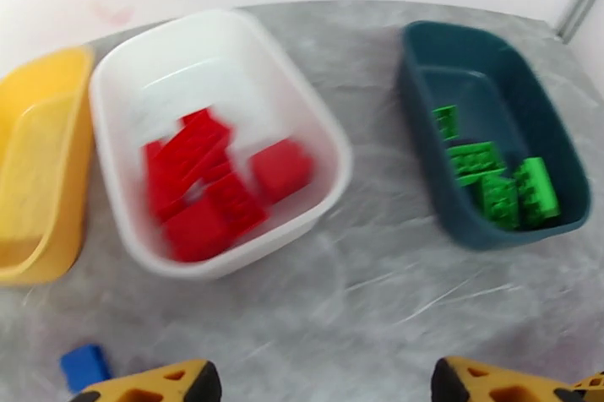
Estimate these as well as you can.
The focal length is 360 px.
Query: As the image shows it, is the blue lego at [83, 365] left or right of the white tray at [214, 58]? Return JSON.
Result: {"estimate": "left"}
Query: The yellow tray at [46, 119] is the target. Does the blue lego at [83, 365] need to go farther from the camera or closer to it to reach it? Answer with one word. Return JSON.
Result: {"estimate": "farther"}
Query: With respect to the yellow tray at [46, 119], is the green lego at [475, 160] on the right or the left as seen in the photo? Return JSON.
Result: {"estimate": "right"}
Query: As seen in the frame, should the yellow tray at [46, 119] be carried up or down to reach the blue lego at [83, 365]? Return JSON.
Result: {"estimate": "down"}
